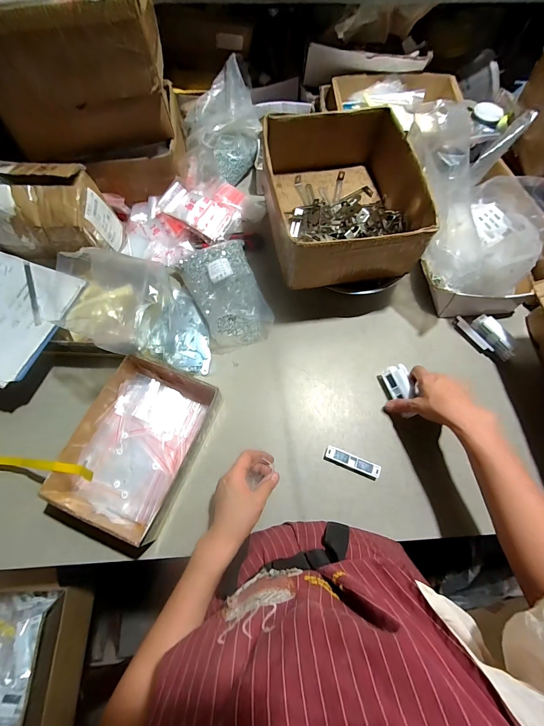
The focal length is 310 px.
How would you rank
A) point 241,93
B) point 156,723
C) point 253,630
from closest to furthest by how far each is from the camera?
point 156,723 → point 253,630 → point 241,93

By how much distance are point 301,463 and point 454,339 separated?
0.396 metres

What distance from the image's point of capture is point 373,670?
0.195 m

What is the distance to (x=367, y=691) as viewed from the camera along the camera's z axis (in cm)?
18.7

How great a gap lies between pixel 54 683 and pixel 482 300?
108.5 centimetres

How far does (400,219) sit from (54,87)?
0.642 m

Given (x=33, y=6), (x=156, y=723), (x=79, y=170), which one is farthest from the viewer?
(x=79, y=170)

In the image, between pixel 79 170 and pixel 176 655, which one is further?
pixel 79 170

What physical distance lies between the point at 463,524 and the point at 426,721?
391 mm

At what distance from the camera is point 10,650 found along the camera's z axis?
571 mm

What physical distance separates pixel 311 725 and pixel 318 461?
1.196ft

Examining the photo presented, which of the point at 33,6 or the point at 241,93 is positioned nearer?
the point at 33,6

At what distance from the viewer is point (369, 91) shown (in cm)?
75.2

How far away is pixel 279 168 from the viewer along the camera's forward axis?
0.655 metres

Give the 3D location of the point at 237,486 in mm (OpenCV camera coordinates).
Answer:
(-49, 173, 431)

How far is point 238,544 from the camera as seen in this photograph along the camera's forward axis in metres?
0.408

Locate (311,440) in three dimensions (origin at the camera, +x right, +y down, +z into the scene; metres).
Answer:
(0.070, 0.139, 0.548)

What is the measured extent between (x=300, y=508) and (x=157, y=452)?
0.255 meters

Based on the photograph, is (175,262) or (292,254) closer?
(292,254)

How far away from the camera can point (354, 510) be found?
1.657ft

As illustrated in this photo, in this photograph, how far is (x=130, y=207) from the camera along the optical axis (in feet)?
2.349

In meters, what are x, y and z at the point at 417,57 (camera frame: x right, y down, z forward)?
(0.332, -0.694, 0.696)

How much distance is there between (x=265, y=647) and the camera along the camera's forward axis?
8.99 inches
